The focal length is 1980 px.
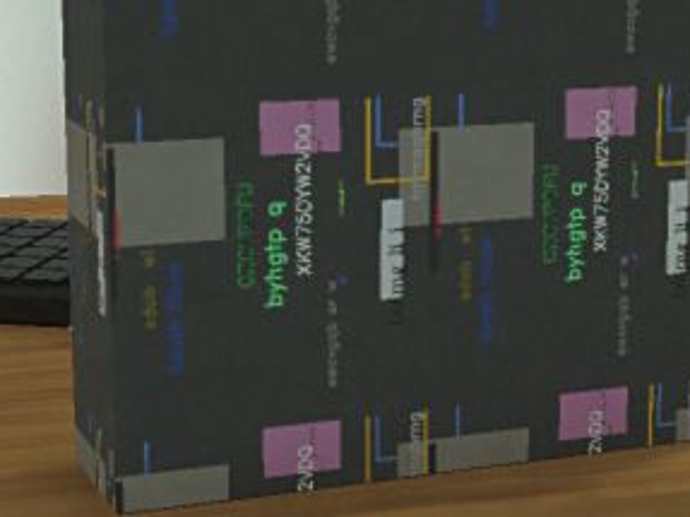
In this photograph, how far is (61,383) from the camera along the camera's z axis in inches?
27.79

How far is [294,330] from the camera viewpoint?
57.8 centimetres

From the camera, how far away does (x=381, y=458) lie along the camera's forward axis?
0.596m

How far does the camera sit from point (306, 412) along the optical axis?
0.585 meters

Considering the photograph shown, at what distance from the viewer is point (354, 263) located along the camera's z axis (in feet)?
1.904

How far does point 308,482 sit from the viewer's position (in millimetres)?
590

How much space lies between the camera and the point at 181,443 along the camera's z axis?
0.574 metres

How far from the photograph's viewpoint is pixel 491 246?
0.594m
